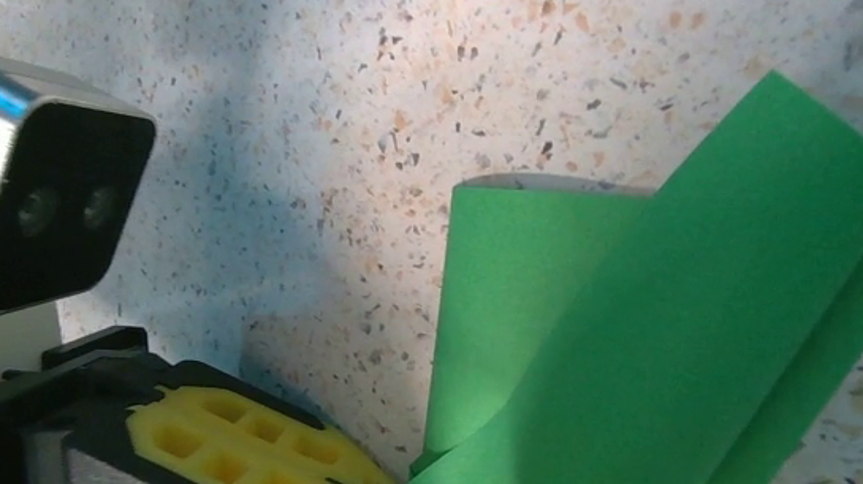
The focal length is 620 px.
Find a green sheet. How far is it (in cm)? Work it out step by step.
Pixel: (642, 351)
Endpoints: (452, 214), (831, 394)
Size in the image = √((831 - 452)² + (394 - 214)²) = 420 px
True size ≈ 6.7 cm
Distance = focal length × true size / size in the image = 620 × 6.7 / 420 = 9.9 cm
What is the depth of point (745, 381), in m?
0.085
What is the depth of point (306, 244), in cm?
15.8
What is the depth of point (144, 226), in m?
0.224
